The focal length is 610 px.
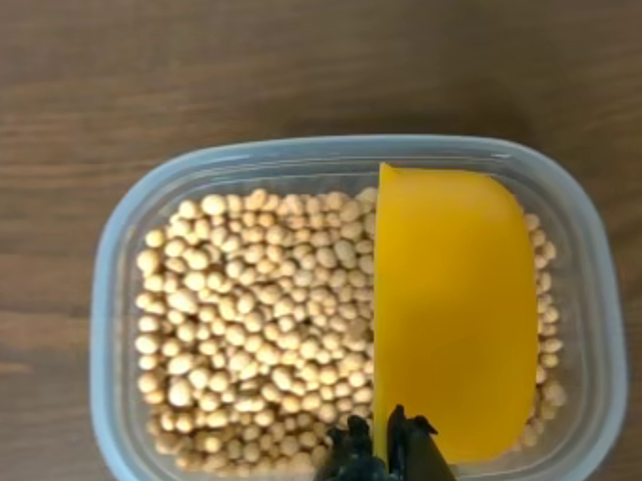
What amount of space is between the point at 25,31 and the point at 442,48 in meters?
0.193

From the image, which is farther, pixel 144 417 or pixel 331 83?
pixel 331 83

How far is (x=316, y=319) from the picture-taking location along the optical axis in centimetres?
21.6

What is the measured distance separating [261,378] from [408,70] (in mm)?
160

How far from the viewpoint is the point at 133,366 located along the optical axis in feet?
0.626

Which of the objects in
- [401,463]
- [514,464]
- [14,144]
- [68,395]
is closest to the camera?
[401,463]

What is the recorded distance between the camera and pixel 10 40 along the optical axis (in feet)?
0.958

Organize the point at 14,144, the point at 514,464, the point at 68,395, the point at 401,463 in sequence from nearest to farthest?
the point at 401,463
the point at 514,464
the point at 68,395
the point at 14,144

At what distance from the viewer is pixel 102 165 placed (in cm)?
27.6

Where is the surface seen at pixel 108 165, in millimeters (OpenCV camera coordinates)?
(-92, -33, 276)

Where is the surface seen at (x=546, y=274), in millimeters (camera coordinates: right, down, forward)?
(78, 12, 206)

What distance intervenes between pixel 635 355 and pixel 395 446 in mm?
208

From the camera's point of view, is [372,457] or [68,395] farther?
[68,395]

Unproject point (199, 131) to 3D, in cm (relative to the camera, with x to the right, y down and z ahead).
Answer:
(-5.4, -4.9, 28.0)

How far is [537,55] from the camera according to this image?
288 mm

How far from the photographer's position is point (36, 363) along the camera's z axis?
0.837ft

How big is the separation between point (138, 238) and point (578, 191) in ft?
0.462

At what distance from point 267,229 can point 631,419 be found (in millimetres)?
171

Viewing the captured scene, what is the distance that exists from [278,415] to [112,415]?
0.178ft

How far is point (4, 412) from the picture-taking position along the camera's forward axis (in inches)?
9.86

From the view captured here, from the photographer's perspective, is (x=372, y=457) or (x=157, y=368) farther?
(x=157, y=368)

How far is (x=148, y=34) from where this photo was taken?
292 mm

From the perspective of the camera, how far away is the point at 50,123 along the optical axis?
28.1 centimetres
